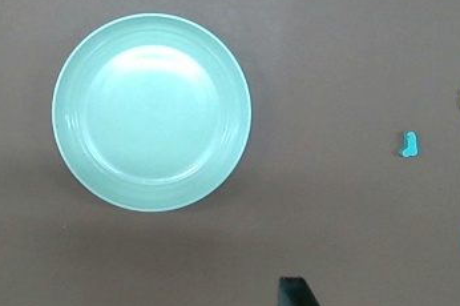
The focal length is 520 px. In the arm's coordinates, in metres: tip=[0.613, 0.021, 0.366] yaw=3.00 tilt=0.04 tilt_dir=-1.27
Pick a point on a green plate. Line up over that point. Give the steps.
Green plate: pixel (152, 111)
Where the gripper would land: (156, 134)
Gap right in the image ≈ -0.003 m
Gap up in the image ≈ 0.024 m
Image right, in the arm's axes = (cos(yaw), sin(yaw)) = (cos(3.00), sin(3.00)) = (-0.990, 0.141)
Image up, in the arm's axes = (-sin(yaw), cos(yaw)) = (-0.141, -0.990)
Move = gap right × image right + gap up × image up = -0.003 × (-0.990, 0.141) + 0.024 × (-0.141, -0.990) = (0.000, -0.024) m
Goal = tip + move = (0.613, 0.021) + (0.000, -0.024) = (0.613, -0.003) m
Distance to move = √(0.000² + (-0.024)²) = 0.024 m
Lined up already (within 0.02 m)? 0.024 ≥ 0.02, so no
